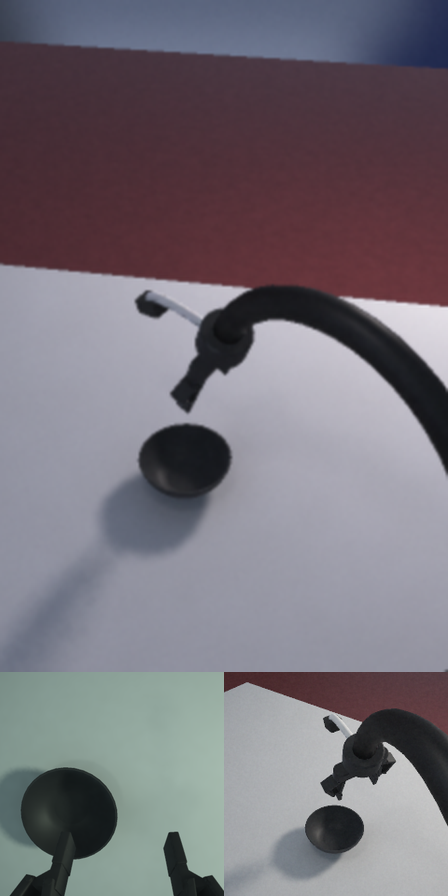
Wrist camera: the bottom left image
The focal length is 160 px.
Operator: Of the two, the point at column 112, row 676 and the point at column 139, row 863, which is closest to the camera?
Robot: It's the point at column 112, row 676.
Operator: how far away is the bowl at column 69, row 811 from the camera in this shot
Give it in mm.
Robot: Looks like 255 millimeters.
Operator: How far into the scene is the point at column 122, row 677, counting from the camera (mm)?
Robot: About 231 millimeters from the camera.
